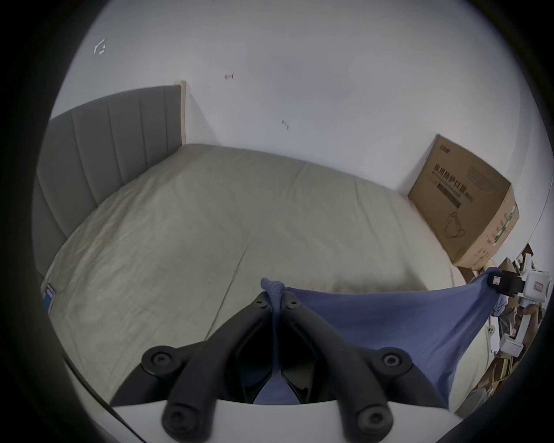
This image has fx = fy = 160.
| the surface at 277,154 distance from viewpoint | 84.7 cm |
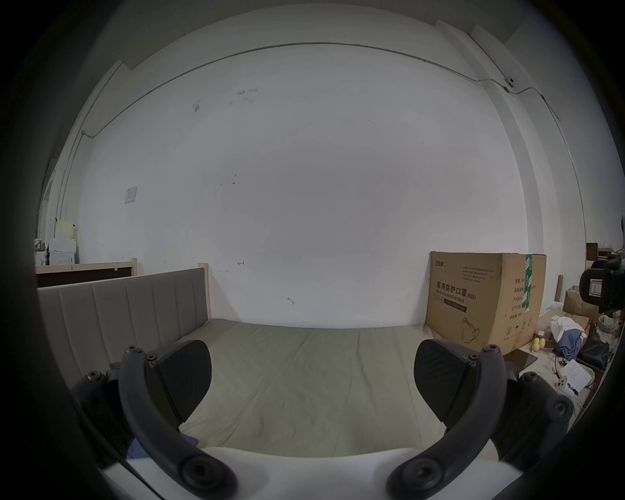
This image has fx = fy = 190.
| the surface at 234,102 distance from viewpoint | 115.3 cm |
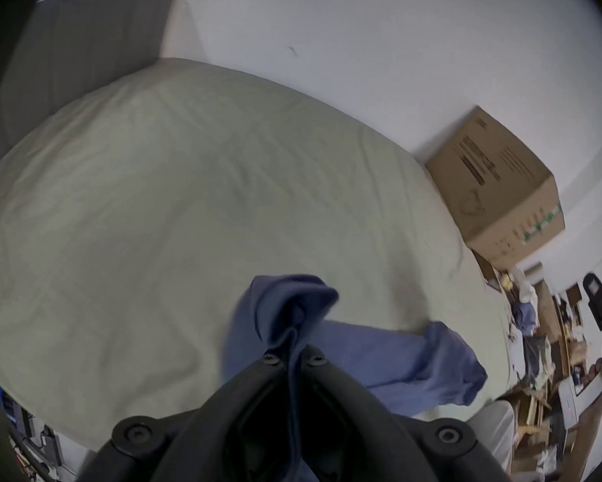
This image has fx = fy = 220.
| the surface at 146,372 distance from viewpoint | 16.0 cm |
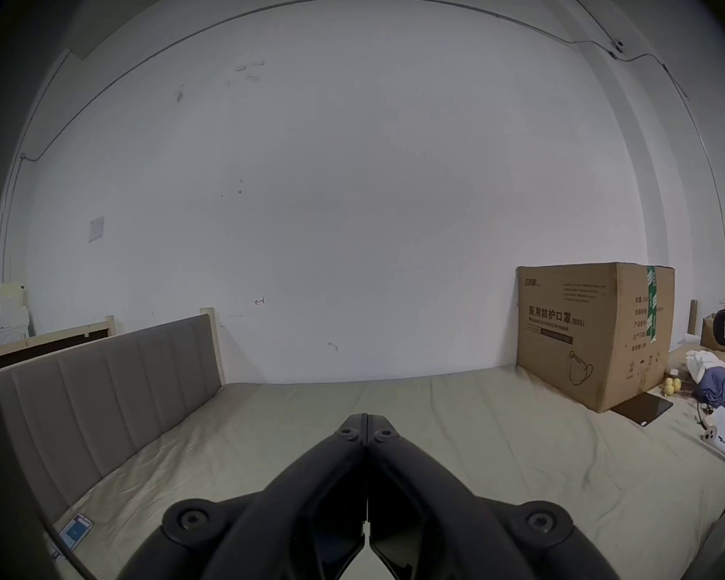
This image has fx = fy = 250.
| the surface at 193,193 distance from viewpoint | 110.0 cm |
